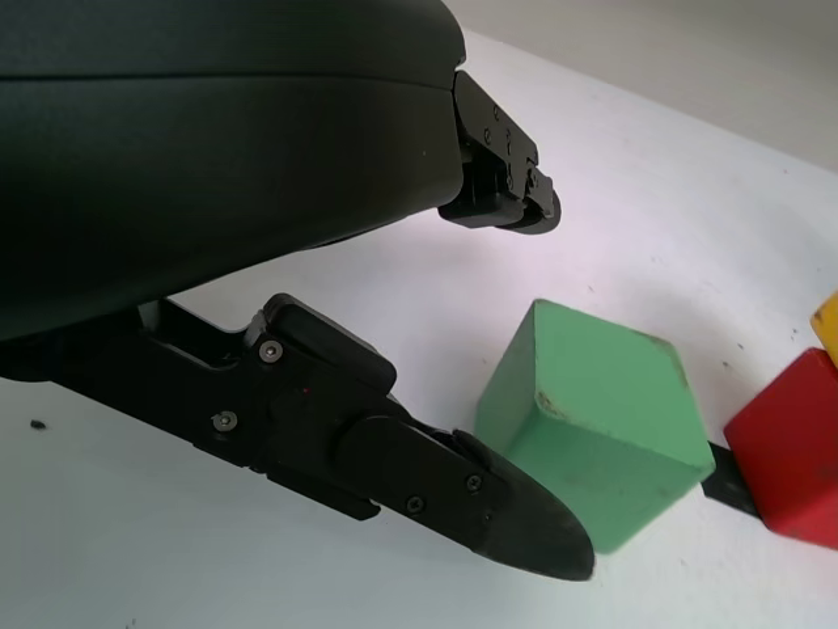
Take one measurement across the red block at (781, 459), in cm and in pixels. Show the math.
Real span ≈ 5.6 cm
Endpoints: (781, 374), (781, 533)
Span in the image = 533 - 374 = 159 px
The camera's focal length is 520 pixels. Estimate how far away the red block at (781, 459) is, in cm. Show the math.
Distance = focal length · real span / span in the image = 520 · 5.6 / 159 = 18.3 cm
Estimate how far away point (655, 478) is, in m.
0.126
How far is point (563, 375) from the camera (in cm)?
13.2
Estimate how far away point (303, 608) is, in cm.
12.3
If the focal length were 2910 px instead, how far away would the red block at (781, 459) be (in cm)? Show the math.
Distance = focal length · real span / span in the image = 2910 · 5.6 / 159 = 102.5 cm
